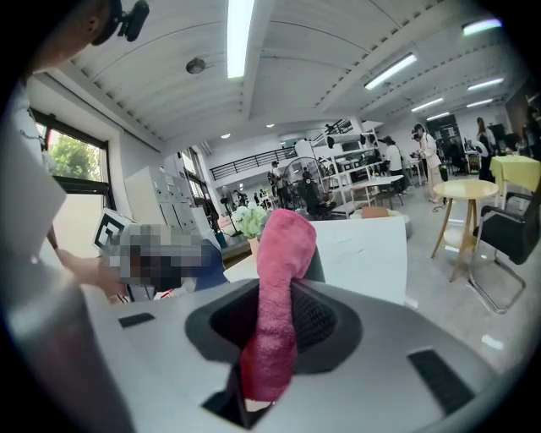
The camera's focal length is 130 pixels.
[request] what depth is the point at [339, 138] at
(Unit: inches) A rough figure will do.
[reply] 98 inches from the camera.
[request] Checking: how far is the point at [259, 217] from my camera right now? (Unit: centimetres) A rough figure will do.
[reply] It's roughly 60 centimetres from the lens.
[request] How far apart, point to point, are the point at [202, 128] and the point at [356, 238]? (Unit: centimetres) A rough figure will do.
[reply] Straight line: 313 centimetres.
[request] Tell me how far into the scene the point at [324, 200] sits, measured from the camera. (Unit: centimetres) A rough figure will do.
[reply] 267 centimetres from the camera.
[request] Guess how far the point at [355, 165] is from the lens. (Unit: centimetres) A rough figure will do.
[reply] Somewhere near 277 centimetres.
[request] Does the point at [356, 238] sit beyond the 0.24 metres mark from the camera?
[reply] Yes.
